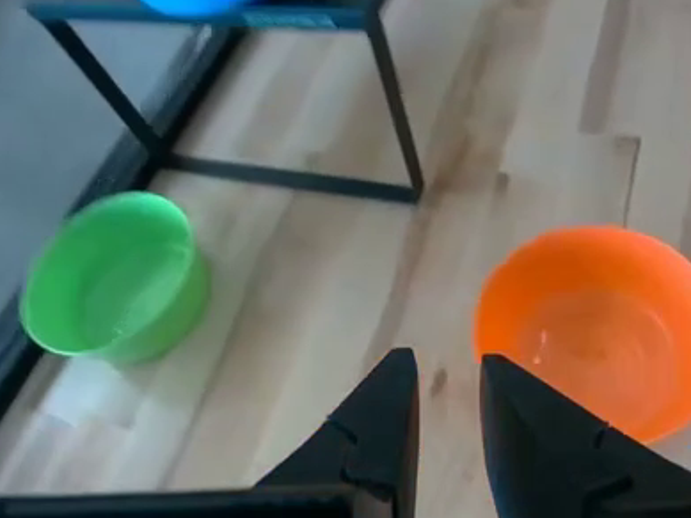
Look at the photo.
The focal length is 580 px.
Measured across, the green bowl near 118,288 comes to 11.8 centimeters.
